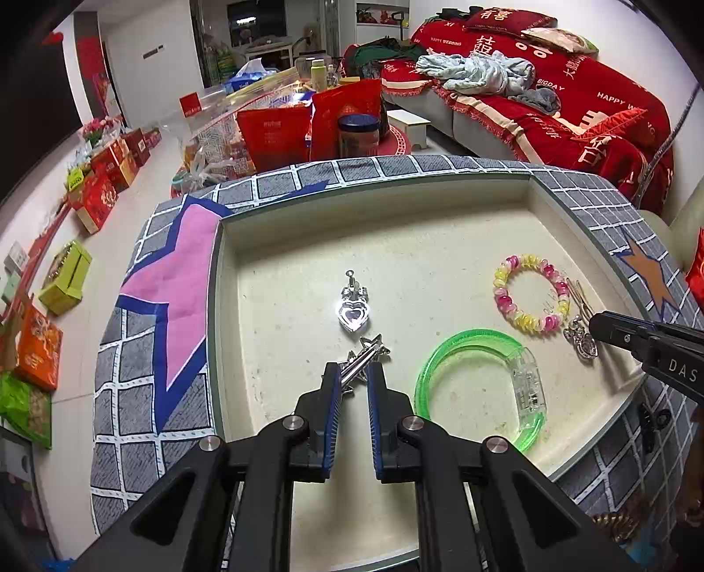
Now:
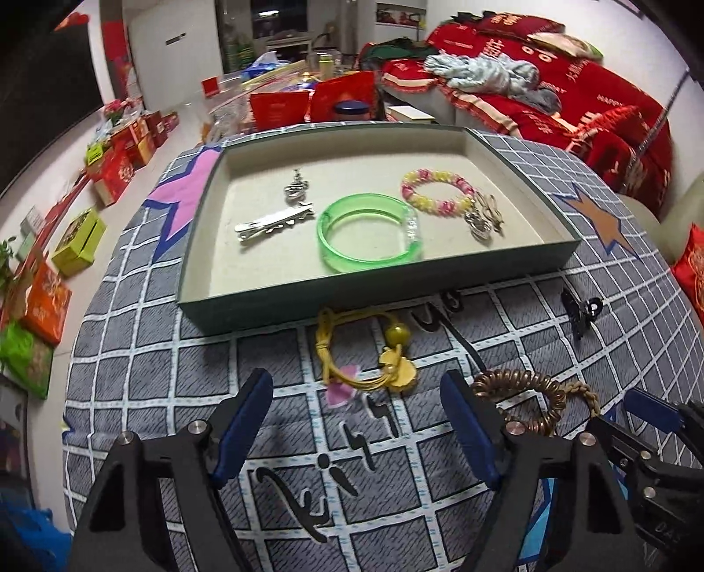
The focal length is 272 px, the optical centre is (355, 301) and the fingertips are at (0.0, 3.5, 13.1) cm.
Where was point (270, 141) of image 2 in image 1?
[287, 206]
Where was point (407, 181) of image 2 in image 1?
[502, 285]
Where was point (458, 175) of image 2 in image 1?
[546, 261]
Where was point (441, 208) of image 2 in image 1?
[544, 327]
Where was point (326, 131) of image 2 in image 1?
[367, 191]
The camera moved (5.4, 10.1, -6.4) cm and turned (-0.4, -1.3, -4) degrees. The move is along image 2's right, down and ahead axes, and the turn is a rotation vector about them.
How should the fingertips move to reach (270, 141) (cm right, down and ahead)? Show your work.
Match in image 1: (287, 206)
Lens distortion: too large to triangulate
Depth by eye ≈ 24.3 cm
Right of the camera ≈ -9.0 cm
Down from the camera ≈ -17.1 cm
From the fingertips = (right, down, depth) − fingertips = (-9.0, -17.1, 24.3) − (0.0, 3.5, 13.1) = (-9.0, -20.6, 11.2) cm
Would closing now pinch that exact spot? no
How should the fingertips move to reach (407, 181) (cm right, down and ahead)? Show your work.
Match in image 1: (502, 285)
Lens distortion: too large to triangulate
Depth by eye ≈ 22.2 cm
Right of the camera ≈ 4.7 cm
Down from the camera ≈ -10.6 cm
From the fingertips = (right, down, depth) − fingertips = (4.7, -10.6, 22.2) − (0.0, 3.5, 13.1) = (4.7, -14.1, 9.1) cm
Would closing now pinch that exact spot? no
